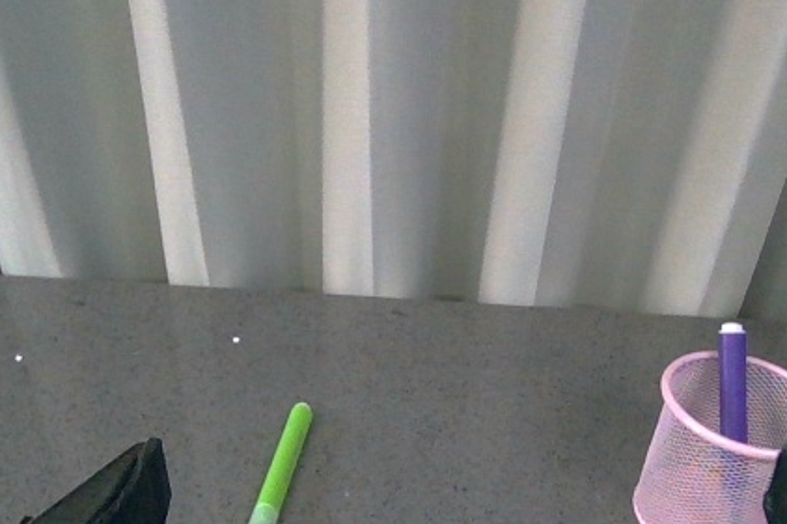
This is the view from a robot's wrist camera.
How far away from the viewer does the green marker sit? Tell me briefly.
Estimated at 18.3 inches.

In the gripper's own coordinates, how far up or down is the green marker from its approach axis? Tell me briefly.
10.0 inches down in the wrist view.

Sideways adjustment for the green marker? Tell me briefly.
Approximately 3.2 inches left.

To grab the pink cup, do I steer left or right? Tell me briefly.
Going by the photo, right.

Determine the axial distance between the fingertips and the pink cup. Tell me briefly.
Roughly 8.8 inches.

